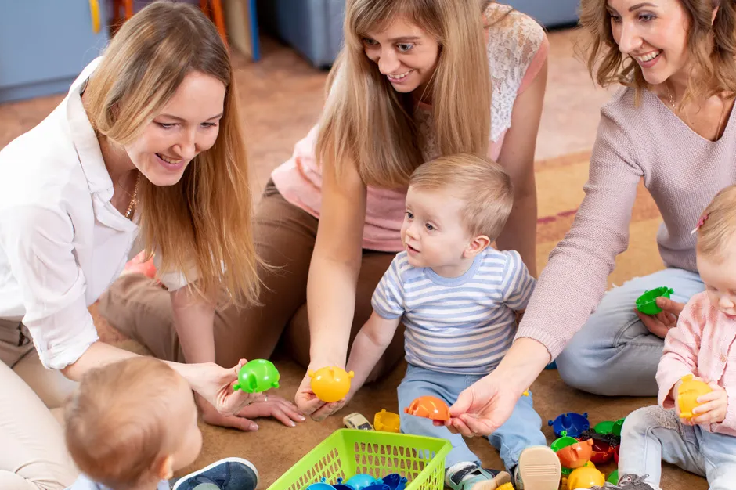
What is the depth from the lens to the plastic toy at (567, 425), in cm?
183.2
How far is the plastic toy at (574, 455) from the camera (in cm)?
169.2
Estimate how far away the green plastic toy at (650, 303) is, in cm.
186.8
